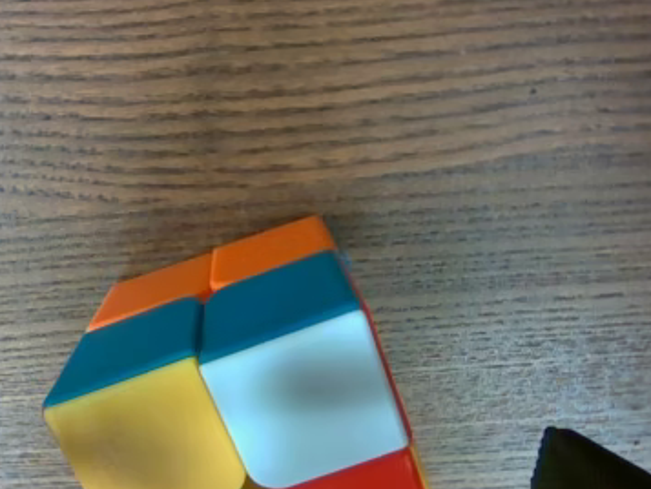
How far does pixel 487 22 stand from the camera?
0.409 ft

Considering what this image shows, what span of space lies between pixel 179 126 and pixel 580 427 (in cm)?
12.3

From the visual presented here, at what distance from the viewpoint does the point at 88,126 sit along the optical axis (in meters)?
0.118

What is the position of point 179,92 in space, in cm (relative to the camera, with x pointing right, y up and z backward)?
(-3.0, 3.1, -11.9)

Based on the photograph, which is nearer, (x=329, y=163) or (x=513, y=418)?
(x=329, y=163)

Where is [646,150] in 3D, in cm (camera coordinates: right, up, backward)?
(7.0, 2.1, -13.8)

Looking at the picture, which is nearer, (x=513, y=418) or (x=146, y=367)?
(x=146, y=367)

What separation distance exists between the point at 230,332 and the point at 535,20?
0.296ft

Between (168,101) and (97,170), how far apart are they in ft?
0.070

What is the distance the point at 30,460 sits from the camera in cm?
13.8

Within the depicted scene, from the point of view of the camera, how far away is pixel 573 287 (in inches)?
5.72

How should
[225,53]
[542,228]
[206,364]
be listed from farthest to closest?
[542,228]
[225,53]
[206,364]

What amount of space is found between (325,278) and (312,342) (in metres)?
0.014

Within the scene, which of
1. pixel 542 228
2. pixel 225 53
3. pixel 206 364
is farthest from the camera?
pixel 542 228

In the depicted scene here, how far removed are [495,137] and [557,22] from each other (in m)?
0.026

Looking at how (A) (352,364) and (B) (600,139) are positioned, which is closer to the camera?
(A) (352,364)

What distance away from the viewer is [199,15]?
0.379ft

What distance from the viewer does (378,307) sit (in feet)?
0.458

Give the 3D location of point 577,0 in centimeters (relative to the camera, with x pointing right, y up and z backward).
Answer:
(5.1, 5.0, -12.6)

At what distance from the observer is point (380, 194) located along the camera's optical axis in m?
0.132

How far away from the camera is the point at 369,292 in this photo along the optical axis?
0.453 feet

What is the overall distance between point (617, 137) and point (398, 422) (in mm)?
86

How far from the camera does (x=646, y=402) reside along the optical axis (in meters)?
0.158
